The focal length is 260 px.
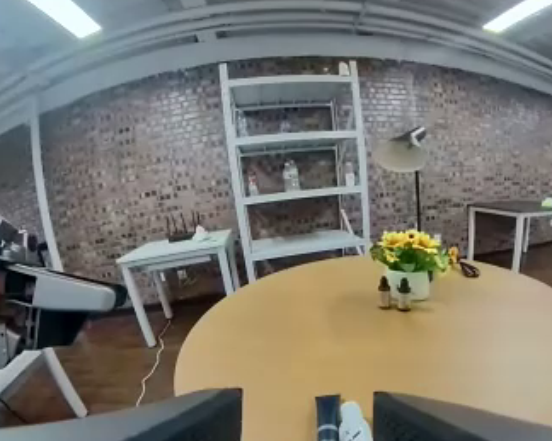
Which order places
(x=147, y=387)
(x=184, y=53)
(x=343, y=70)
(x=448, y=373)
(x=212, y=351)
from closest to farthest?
(x=448, y=373), (x=212, y=351), (x=147, y=387), (x=343, y=70), (x=184, y=53)

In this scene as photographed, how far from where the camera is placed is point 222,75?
1797 millimetres

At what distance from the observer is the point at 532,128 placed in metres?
2.525

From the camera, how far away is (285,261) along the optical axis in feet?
8.522

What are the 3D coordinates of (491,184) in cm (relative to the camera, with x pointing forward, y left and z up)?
(259.1, -265.6, 55.5)

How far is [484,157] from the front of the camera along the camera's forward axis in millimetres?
2560

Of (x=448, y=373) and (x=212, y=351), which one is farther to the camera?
(x=212, y=351)

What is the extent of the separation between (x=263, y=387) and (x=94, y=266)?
2.992 m

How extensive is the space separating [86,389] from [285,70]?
3202mm

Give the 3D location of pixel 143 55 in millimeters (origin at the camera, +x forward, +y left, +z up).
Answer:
(2379, 1366, 1711)

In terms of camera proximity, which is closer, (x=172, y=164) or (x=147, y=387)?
(x=147, y=387)

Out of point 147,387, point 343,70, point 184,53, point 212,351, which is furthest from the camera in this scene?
point 184,53

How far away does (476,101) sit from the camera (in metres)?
2.500

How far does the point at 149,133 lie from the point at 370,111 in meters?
2.225

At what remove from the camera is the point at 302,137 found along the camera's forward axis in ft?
6.058

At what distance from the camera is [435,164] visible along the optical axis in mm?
2564

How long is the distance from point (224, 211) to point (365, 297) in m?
2.086

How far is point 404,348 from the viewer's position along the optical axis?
0.405 m

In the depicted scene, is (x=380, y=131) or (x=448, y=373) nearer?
(x=448, y=373)

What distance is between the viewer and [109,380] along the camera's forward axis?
1.525 meters

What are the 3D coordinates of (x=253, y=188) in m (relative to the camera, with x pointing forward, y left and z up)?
(2.096, 0.185, 0.261)

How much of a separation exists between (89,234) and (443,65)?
4.347 meters

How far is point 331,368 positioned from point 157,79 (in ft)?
9.707
